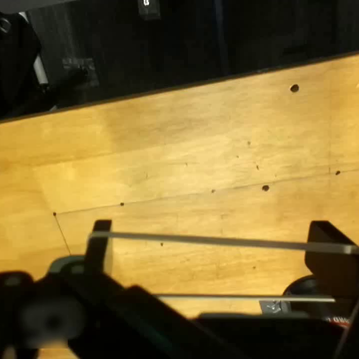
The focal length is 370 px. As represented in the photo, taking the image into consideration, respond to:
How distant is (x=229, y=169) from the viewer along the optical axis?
0.49 m

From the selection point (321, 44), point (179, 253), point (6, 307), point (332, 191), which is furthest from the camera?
point (321, 44)

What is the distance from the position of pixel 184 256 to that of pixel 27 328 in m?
0.47

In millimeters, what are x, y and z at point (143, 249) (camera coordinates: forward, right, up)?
(555, -56, -106)

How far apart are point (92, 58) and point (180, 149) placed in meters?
0.95

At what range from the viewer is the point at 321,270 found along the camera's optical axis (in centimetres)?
15.4

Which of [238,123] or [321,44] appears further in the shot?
[321,44]

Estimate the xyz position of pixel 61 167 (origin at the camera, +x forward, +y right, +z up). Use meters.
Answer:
(0.494, -0.164, 0.017)

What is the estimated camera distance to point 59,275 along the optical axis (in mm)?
110

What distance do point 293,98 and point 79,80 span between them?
3.433 ft

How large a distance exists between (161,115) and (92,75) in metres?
0.96

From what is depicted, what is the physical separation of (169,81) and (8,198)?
36.27 inches

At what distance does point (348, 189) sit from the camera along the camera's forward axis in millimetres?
506

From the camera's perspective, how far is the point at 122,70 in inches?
51.60

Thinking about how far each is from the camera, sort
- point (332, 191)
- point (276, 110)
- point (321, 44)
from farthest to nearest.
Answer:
point (321, 44), point (332, 191), point (276, 110)

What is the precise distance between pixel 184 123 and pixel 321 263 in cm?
33.1

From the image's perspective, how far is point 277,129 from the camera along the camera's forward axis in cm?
46.8

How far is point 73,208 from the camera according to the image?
0.53 m

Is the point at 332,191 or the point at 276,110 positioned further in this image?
the point at 332,191

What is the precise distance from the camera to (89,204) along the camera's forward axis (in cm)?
52.0

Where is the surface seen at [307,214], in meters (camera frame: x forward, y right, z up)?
(0.525, 0.174, -0.048)

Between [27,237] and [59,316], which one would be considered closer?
[59,316]

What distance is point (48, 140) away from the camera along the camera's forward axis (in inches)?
18.78
